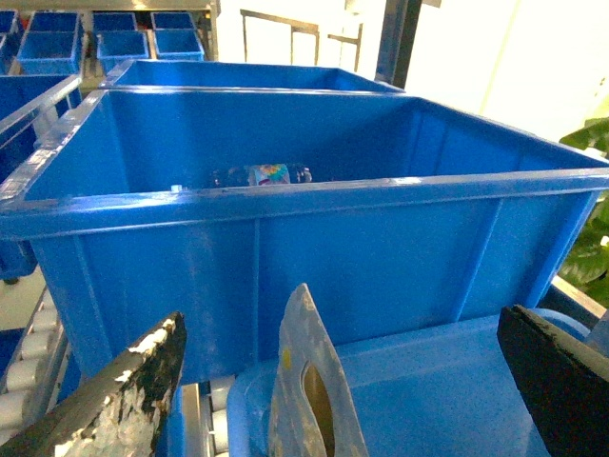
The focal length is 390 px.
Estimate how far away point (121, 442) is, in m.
0.072
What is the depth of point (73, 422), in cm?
6.3
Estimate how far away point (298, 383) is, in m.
0.182
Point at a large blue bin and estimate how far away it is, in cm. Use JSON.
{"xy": [314, 75], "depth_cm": 86.5}
